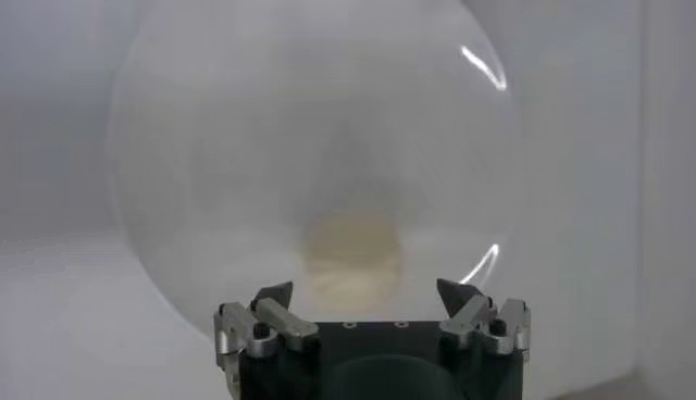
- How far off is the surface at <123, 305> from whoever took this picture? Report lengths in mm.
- About 252mm.
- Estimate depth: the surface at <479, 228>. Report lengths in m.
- Around 0.326m.
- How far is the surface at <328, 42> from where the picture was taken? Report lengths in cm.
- 27.2cm.
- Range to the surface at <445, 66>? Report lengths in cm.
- I'd estimate 29.8cm.
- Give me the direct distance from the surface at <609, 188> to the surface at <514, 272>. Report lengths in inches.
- 5.7in or so.
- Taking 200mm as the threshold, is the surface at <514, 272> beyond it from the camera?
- Yes.
